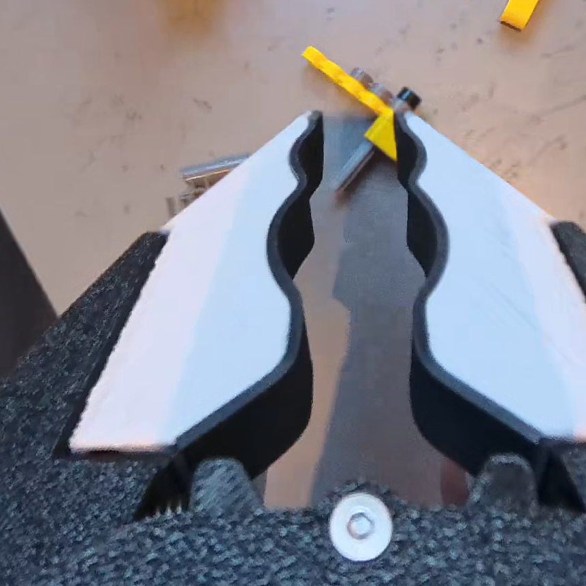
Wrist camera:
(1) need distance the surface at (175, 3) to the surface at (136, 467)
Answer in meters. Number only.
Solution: 0.161
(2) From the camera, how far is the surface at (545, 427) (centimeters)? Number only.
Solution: 6.6
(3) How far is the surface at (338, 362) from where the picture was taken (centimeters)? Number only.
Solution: 18.1
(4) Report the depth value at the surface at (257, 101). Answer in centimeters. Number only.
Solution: 17.5
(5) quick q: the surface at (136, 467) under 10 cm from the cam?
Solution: yes
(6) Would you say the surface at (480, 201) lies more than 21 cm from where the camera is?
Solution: no
